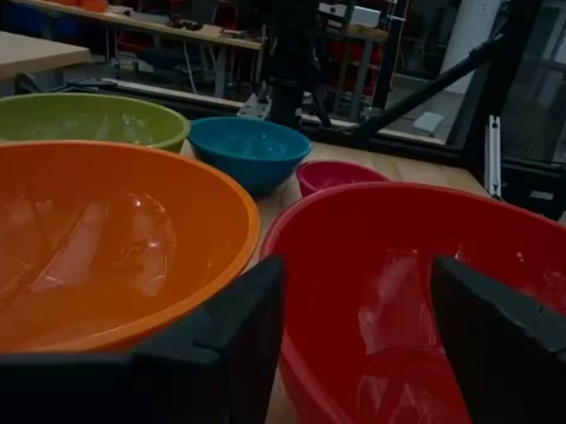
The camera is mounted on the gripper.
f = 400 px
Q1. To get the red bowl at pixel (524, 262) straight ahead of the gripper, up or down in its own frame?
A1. down

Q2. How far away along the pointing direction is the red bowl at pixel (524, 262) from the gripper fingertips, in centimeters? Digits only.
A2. 16.6

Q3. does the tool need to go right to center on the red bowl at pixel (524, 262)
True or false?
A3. true

